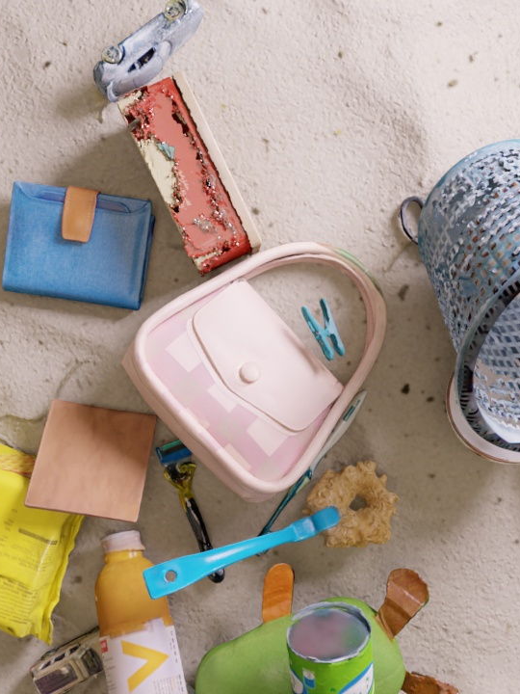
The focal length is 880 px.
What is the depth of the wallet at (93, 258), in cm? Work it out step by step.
Opposite edges: (6, 235), (149, 256)
Real span ≈ 13.4 cm
Apparent span = √((149 - 6)² + (256 - 235)²) = 145 px
Depth = focal length · real span / apparent span = 880 · 13.4 / 145 = 81.3 cm
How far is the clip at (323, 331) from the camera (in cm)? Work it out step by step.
Opposite edges: (320, 298), (344, 355)
Real span ≈ 5.5 cm
Apparent span = √((344 - 320)² + (355 - 298)²) = 62 px
Depth = focal length · real span / apparent span = 880 · 5.5 / 62 = 78.1 cm
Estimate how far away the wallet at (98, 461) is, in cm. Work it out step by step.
Opposite edges: (37, 452), (147, 470)
Real span ≈ 10.1 cm
Apparent span = √((147 - 37)² + (470 - 452)²) = 111 px
Depth = focal length · real span / apparent span = 880 · 10.1 / 111 = 80.1 cm
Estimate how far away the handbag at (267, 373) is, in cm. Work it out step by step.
Opposite edges: (182, 443), (360, 265)
Real span ≈ 23.2 cm
Apparent span = √((360 - 182)² + (443 - 265)²) = 252 px
Depth = focal length · real span / apparent span = 880 · 23.2 / 252 = 81.0 cm
